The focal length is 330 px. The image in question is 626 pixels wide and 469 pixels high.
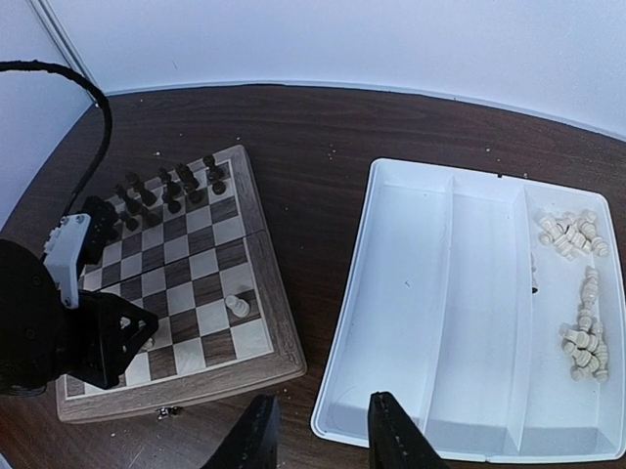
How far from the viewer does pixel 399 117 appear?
429 millimetres

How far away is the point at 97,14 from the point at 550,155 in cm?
84.5

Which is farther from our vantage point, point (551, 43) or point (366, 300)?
point (551, 43)

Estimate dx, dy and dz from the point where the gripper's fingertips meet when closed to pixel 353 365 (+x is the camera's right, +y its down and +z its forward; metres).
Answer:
(0.029, 0.062, 0.179)

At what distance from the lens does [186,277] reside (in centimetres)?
31.5

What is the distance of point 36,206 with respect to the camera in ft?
1.551

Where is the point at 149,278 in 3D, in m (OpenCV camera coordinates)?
(-0.179, 0.050, 0.320)

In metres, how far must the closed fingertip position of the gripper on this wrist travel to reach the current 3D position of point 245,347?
0.196

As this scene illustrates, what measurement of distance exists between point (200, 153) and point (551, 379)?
1.655ft

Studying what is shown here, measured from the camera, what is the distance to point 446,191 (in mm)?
341

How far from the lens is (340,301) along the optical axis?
30.7cm

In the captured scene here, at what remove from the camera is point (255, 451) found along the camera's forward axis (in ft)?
0.213

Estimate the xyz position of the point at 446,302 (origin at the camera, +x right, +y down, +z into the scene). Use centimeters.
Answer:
(11.8, 6.5, 28.5)

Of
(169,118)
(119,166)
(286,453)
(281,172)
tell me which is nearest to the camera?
(286,453)

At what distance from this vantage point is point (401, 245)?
0.324 meters

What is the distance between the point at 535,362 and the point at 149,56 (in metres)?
0.787

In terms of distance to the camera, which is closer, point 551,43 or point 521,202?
point 521,202

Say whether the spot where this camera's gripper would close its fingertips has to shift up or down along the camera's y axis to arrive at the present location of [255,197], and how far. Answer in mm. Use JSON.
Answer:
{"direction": "up", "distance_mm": 91}

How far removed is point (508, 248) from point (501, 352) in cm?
10.8

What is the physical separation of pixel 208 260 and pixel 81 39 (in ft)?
2.212

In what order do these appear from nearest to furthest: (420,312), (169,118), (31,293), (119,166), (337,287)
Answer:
1. (31,293)
2. (420,312)
3. (337,287)
4. (119,166)
5. (169,118)

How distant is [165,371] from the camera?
10.48 inches

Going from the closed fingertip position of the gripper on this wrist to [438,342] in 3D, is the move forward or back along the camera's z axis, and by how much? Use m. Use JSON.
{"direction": "forward", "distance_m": 0.166}

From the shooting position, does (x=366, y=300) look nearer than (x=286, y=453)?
No

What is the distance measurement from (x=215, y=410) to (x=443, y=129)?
423 mm

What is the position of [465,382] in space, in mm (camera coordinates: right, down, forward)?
(126, 130, 246)

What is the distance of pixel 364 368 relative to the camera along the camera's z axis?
26.8cm
